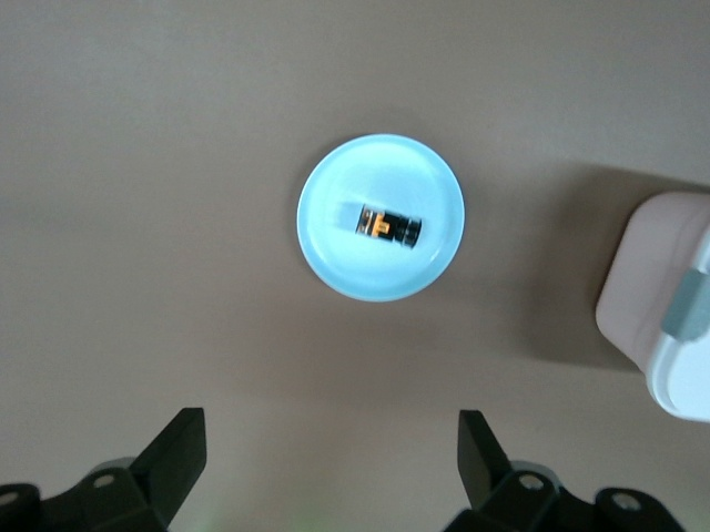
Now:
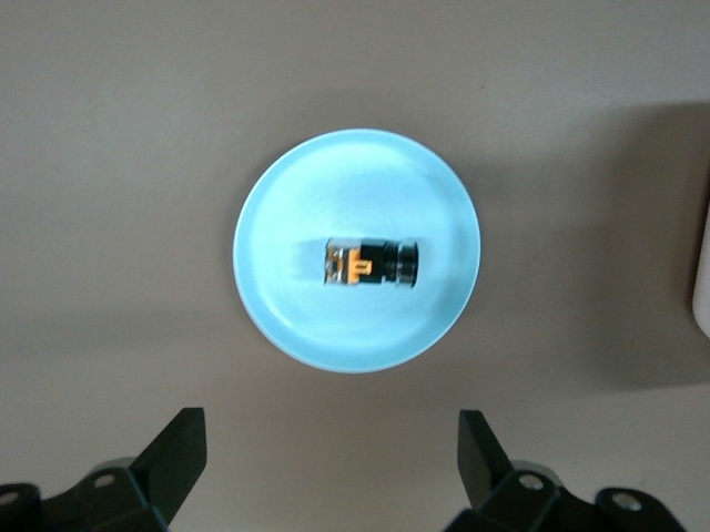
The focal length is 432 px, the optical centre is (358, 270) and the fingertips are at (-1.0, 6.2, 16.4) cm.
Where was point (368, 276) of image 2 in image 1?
[385, 234]
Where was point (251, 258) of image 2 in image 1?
[308, 206]
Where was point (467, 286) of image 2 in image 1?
[448, 257]
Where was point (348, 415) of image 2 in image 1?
[346, 329]
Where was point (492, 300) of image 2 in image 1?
[462, 272]
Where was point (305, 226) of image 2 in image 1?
[349, 192]
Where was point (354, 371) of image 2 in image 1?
[359, 298]
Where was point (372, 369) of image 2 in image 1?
[372, 300]
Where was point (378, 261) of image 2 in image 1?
[394, 225]
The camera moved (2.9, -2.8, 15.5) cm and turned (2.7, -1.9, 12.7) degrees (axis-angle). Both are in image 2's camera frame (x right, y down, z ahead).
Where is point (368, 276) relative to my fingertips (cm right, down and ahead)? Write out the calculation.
Same point in image 1: (385, 234)
Lens distortion: small
Corrected for the turn = (385, 234) rotated by (-2.7, 1.9, -12.7) degrees = (393, 248)
Parallax in y = 248 - 276 = -28 px
Pixels from centre = 248 - 270 = -22 px
Depth = (focal length * move down - pixels from centre * move ahead) / parallax = (432 * (-2.8) - (-22) * 15.5) / (-28) = (-1209.6 - (-341)) / (-28) = -868.6 / (-28) = 31.0 cm
Right of the camera = (x - centre x) * depth / focal length = (368 - 358) * 31.0 / 432 = 0.7 cm
Down from the camera = (y - centre y) * depth / focal length = (276 - 270) * 31.0 / 432 = 0.4 cm
Offset = (right, down, depth) - fingertips = (0.7, 0.4, 31.0) - (-1.0, 6.2, 16.4) = (1.7, -5.8, 14.6) cm
Between the fingers? no
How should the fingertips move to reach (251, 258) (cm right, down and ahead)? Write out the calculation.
Same point in image 1: (308, 206)
Lens distortion: small
Corrected for the turn = (308, 206) rotated by (-2.7, 1.9, -12.7) degrees = (312, 238)
Parallax in x = 312 - 251 = 61 px
Pixels from centre = 312 - 358 = -46 px
Depth = (focal length * move right - pixels from centre * move ahead) / parallax = (432 * 2.9 - (-46) * 15.5) / 61 = (1252.8 - (-713)) / 61 = 1965.8 / 61 = 32.2 cm
Right of the camera = (x - centre x) * depth / focal length = (251 - 358) * 32.2 / 432 = -8.0 cm
Down from the camera = (y - centre y) * depth / focal length = (258 - 270) * 32.2 / 432 = -0.9 cm
Offset = (right, down, depth) - fingertips = (-8.0, -0.9, 32.2) - (-1.0, 6.2, 16.4) = (-7.0, -7.1, 15.8) cm
Between the fingers? no
